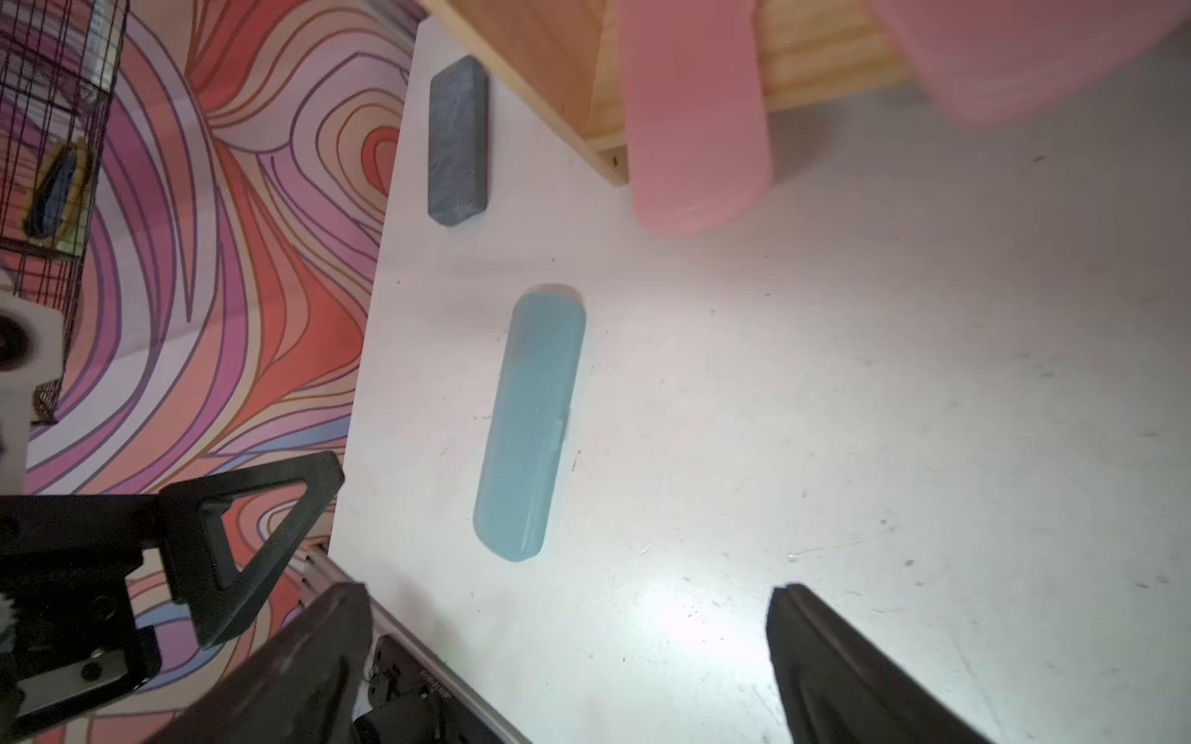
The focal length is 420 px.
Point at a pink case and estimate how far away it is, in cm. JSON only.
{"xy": [701, 161], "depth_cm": 22.6}
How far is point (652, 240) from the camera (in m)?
0.332
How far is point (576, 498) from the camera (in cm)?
34.4
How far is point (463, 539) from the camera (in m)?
0.415
